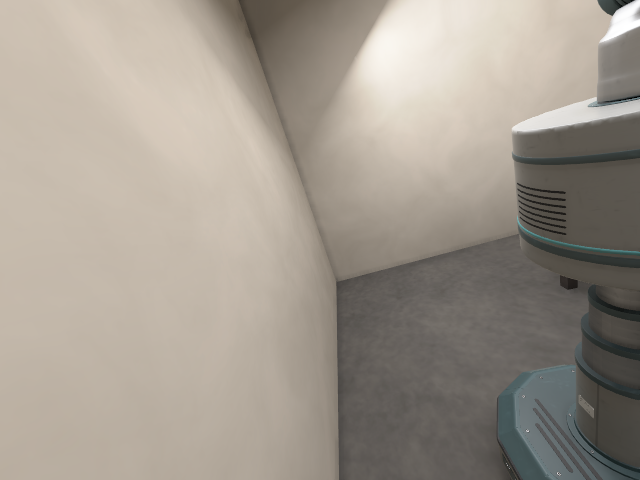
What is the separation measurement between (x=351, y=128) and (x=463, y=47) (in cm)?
85.0

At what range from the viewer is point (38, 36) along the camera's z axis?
0.327 m

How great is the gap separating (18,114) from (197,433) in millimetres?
468

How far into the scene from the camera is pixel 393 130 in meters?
1.849

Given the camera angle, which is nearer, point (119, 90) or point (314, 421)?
point (119, 90)

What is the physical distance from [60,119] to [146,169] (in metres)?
0.126

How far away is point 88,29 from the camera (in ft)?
1.338

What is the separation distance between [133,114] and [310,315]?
3.160 ft

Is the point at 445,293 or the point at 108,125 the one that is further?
the point at 445,293

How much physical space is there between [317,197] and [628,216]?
1772 mm

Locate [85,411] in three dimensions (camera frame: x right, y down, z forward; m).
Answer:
(-0.241, 0.176, 0.264)

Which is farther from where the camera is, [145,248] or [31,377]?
[145,248]

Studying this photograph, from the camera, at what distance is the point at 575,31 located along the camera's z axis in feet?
5.261

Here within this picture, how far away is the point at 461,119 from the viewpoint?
5.912ft

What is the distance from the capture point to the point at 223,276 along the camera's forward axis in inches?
22.80

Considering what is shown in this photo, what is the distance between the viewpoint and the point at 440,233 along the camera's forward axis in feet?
6.851

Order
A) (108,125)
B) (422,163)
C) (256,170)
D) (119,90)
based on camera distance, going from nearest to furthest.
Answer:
(108,125)
(119,90)
(256,170)
(422,163)

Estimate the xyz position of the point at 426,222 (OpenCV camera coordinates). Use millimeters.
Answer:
(857, -141, 2064)

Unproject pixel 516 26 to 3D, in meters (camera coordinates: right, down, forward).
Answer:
(1.233, -1.340, 1.611)

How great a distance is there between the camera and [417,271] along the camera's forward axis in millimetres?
2023

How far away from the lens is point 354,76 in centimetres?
174.8

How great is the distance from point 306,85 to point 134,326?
1873 millimetres

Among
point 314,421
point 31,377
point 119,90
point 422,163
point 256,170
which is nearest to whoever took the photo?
point 31,377
